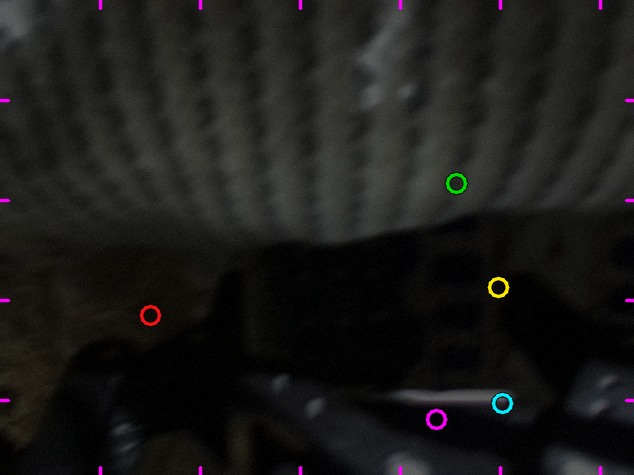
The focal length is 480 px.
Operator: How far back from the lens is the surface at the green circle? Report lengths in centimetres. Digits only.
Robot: 7.4
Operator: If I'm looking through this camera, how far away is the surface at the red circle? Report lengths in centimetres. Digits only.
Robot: 18.5
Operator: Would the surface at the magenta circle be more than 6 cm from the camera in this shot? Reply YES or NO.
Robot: YES.
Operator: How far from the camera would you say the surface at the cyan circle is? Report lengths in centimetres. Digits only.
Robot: 10.0
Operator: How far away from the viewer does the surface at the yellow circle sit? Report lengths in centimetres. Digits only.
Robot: 20.0
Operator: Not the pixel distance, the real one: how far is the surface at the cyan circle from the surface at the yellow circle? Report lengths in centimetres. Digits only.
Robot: 10.7
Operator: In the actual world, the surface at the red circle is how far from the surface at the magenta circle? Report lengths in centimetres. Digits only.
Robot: 12.7
